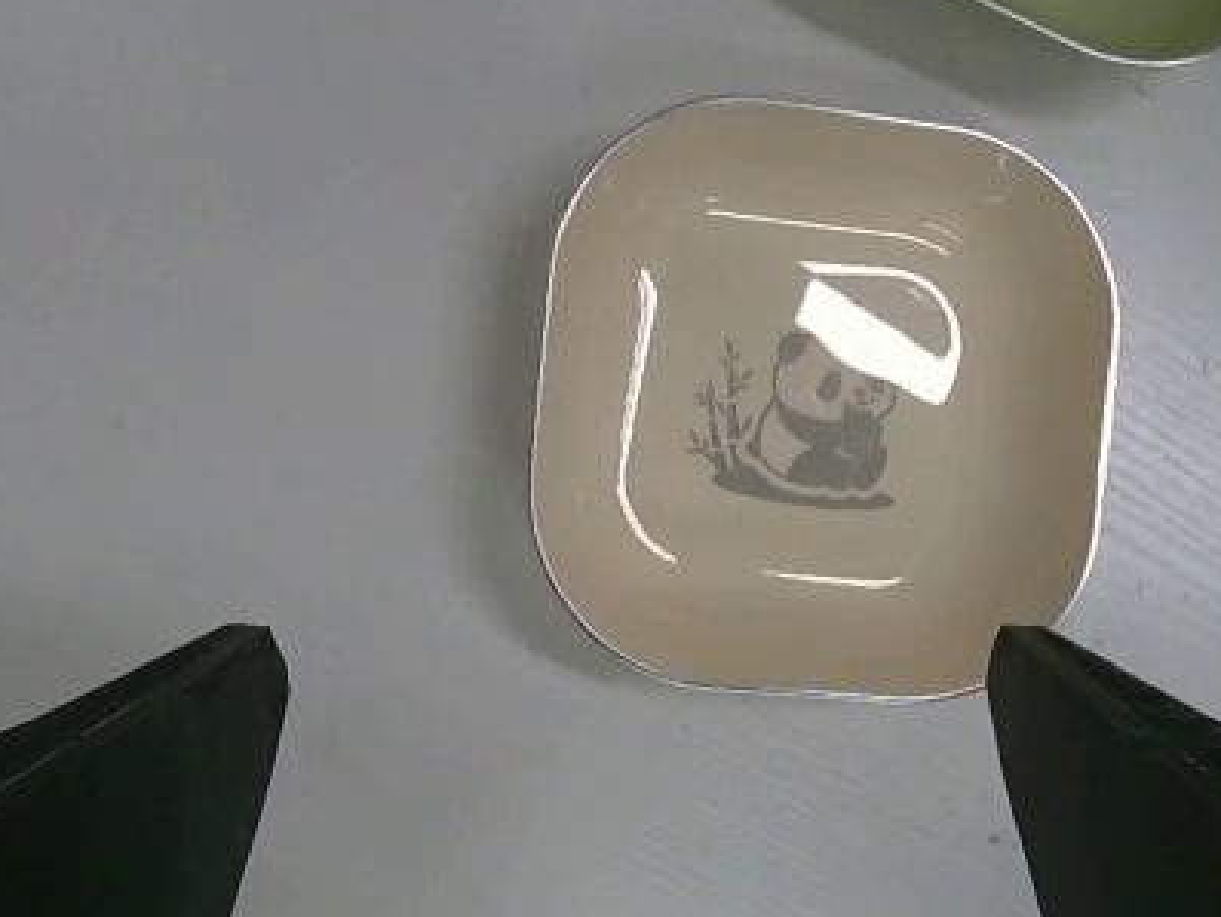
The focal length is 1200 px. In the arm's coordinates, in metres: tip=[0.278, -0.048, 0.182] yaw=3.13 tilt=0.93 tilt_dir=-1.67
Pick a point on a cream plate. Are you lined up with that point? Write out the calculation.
Cream plate: pixel (826, 440)
Spot straight below the gripper: (582, 603)
Gap right in the picture ≈ 0.065 m
Gap up in the picture ≈ 0.044 m
Picture right, in the arm's axes = (cos(yaw), sin(yaw)) = (cos(3.13), sin(3.13)) = (-1.000, 0.012)
Picture up, in the arm's axes = (-sin(yaw), cos(yaw)) = (-0.012, -1.000)
Move = gap right * picture right + gap up * picture up = 0.065 * (-1.000, 0.012) + 0.044 * (-0.012, -1.000) = (-0.066, -0.043) m
New position = tip + move = (0.278, -0.048) + (-0.066, -0.043) = (0.212, -0.091) m
Length of the move = sqrt((-0.066)^2 + (-0.043)^2) = 0.079 m
Lined up (within 0.02 m)? 0.079 >= 0.02, so no
